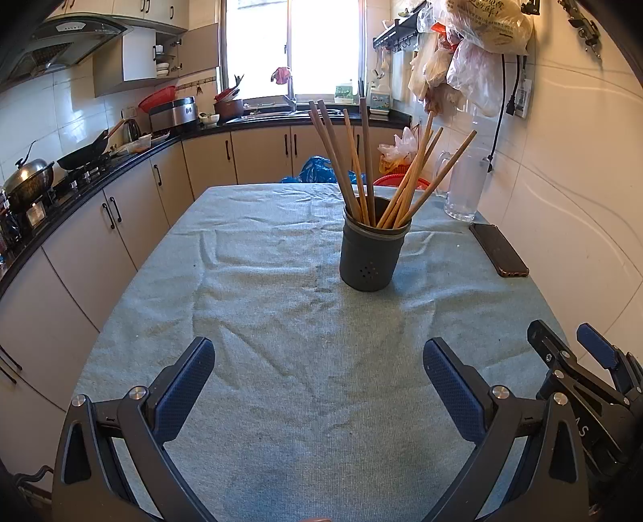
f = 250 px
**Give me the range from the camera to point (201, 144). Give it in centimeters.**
roughly 129.9 cm

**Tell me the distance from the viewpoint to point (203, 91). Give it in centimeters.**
roughly 145.7 cm

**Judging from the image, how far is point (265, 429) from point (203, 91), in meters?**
roughly 2.206 m

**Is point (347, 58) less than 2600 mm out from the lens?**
yes

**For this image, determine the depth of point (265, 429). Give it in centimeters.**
roughly 18.6 cm

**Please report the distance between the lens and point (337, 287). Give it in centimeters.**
roughly 32.8 cm

